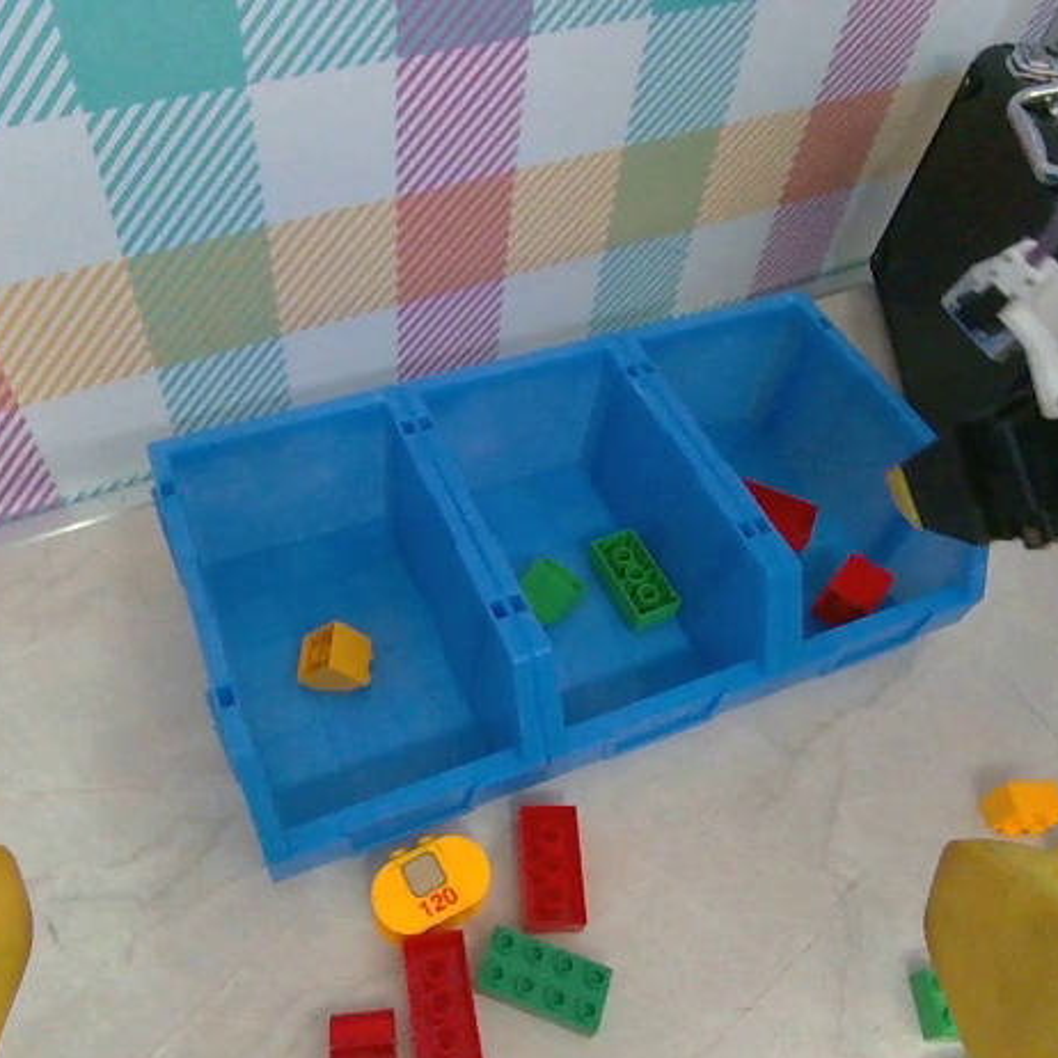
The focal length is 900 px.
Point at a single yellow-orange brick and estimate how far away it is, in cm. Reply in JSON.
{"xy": [337, 656], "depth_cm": 53.5}
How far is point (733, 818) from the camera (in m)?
0.524
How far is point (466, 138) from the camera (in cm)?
57.4
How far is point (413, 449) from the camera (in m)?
0.529
